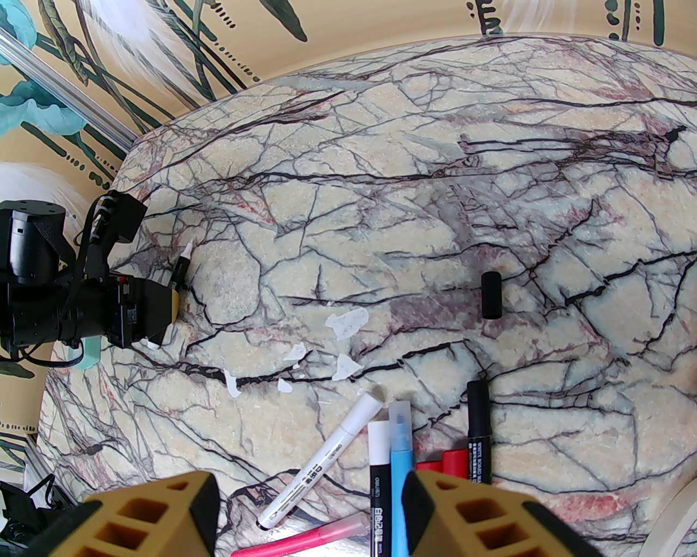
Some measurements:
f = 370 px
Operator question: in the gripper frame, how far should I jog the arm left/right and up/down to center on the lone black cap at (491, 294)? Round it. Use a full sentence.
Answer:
The sideways and vertical offset from the gripper's axis to the lone black cap at (491, 294) is 5 inches right and 1 inch down.
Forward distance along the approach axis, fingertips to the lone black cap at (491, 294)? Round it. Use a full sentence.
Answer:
Measured along the approach axis, the fingertips are short of the lone black cap at (491, 294) by 6 inches.
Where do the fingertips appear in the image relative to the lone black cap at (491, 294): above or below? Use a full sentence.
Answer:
The fingertips appear below the lone black cap at (491, 294) in the image.
